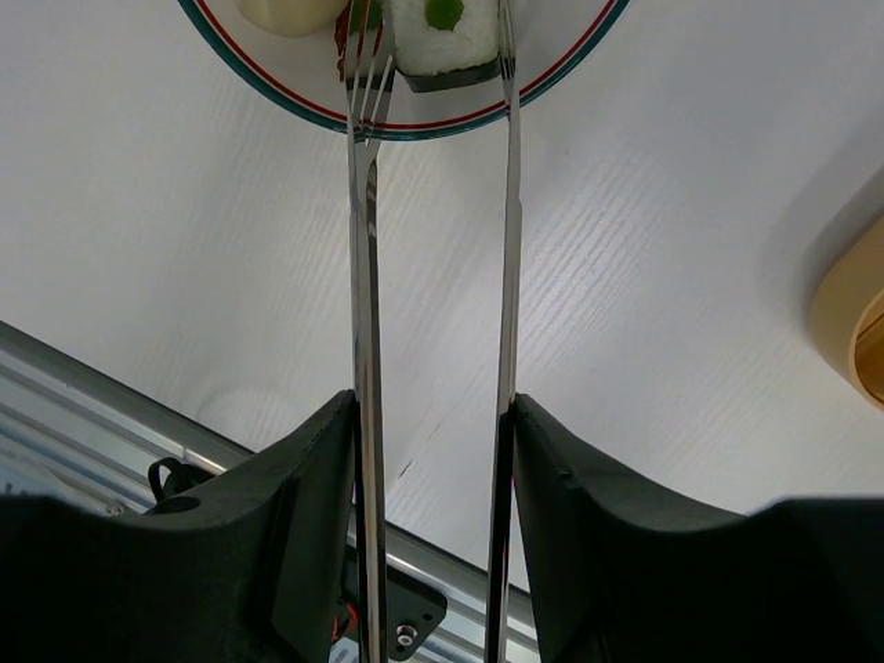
The plate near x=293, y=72 sits 6.3 inches from the gripper's fingertips.
